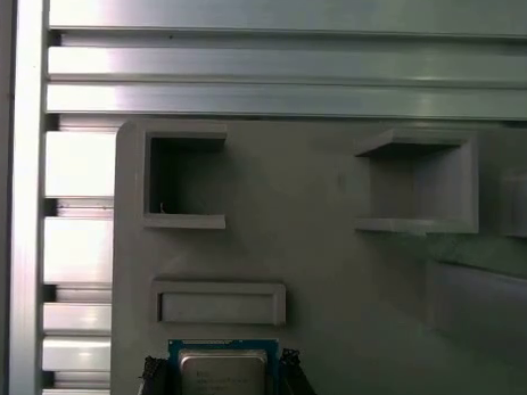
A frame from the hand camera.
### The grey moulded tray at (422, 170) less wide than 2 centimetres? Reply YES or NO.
NO

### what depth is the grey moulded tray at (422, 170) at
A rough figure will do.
about 19 centimetres

